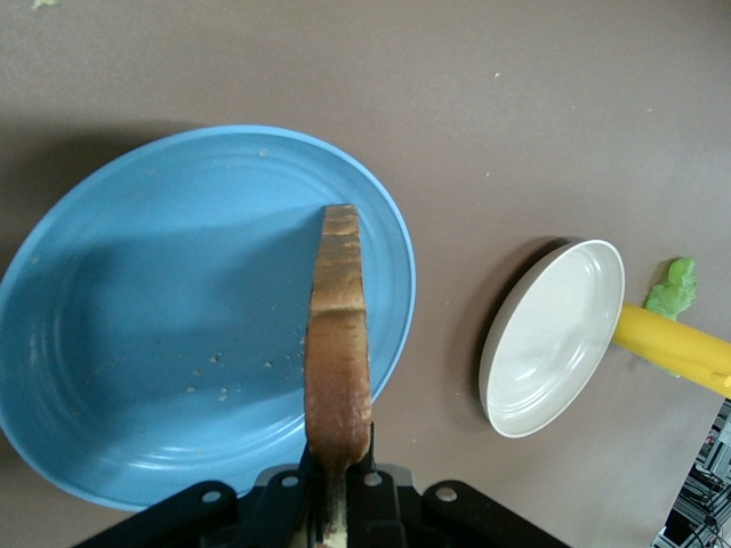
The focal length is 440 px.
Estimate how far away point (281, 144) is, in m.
0.205
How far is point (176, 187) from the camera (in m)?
0.192
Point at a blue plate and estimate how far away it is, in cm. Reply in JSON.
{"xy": [137, 330], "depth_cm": 20.8}
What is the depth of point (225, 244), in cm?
21.8
